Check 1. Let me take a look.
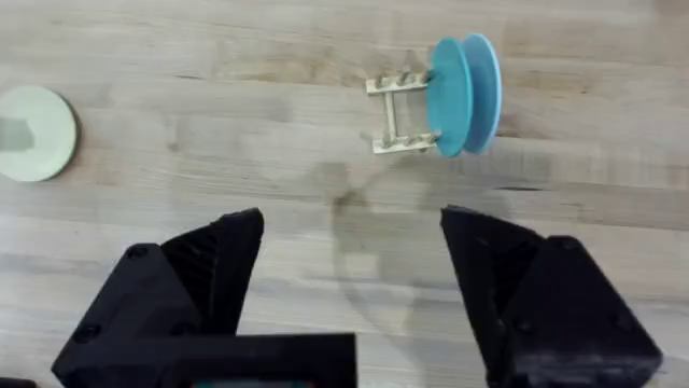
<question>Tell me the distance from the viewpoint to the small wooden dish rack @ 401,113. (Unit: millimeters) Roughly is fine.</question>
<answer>454</answer>
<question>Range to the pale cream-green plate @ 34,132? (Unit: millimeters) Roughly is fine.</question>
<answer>474</answer>
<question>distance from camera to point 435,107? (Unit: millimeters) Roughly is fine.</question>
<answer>420</answer>
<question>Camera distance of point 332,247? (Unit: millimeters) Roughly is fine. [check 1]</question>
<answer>458</answer>
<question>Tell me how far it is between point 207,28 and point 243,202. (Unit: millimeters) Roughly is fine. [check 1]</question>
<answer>210</answer>
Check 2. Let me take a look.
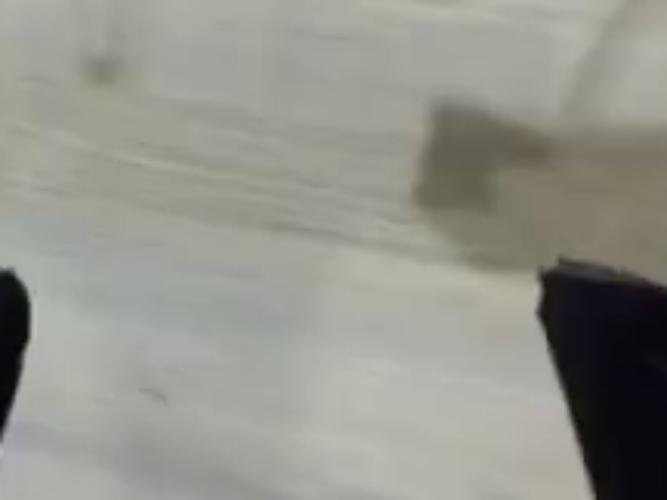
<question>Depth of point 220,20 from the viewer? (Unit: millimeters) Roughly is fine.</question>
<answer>414</answer>
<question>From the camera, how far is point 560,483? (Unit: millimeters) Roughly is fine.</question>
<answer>408</answer>
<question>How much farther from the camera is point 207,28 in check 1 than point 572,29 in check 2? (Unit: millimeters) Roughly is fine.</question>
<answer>90</answer>
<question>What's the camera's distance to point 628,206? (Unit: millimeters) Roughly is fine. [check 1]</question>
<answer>442</answer>
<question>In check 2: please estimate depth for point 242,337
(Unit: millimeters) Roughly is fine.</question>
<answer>437</answer>
